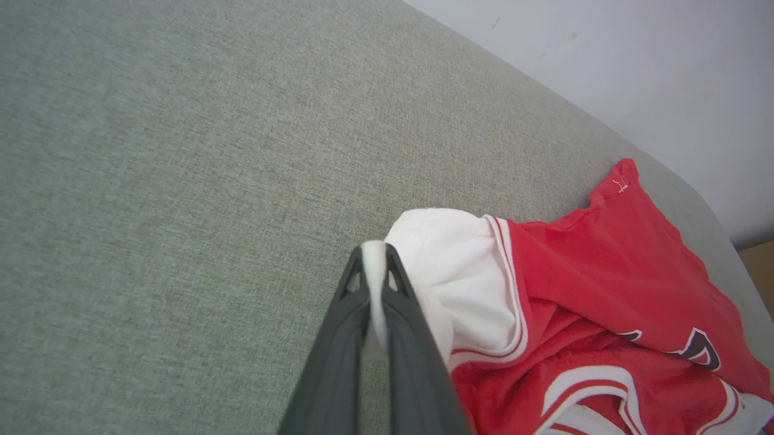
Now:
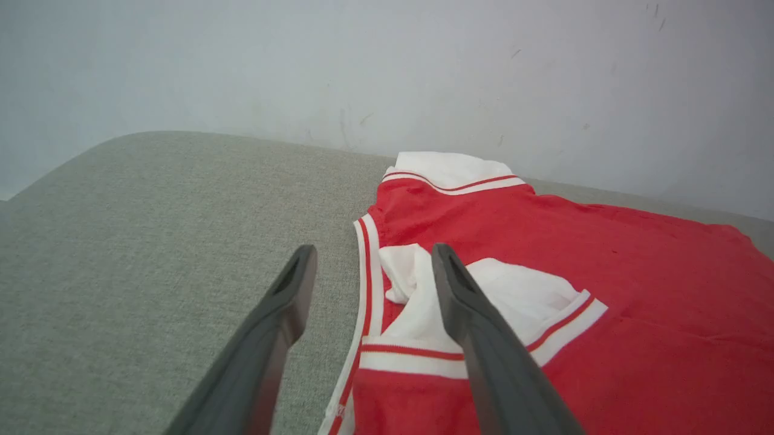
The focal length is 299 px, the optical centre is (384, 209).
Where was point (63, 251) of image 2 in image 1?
out of view
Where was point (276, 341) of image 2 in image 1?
on the gripper
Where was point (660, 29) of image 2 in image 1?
out of view
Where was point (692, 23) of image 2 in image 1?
out of view
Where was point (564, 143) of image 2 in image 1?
[547, 45]
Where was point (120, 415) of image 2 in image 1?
[117, 84]
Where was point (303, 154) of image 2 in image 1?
out of view
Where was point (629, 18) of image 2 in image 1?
out of view
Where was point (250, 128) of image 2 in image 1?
out of view
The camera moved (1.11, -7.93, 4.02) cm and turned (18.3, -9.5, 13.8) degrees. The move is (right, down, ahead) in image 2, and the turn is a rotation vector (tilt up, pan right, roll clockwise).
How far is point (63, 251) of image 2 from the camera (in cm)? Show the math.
Same point in image 1: out of view, so can't triangulate
Estimated depth: about 20.7 cm
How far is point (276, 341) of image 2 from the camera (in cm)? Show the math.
Same point in image 1: it moves with the camera, so can't triangulate
Estimated depth: about 6.7 cm
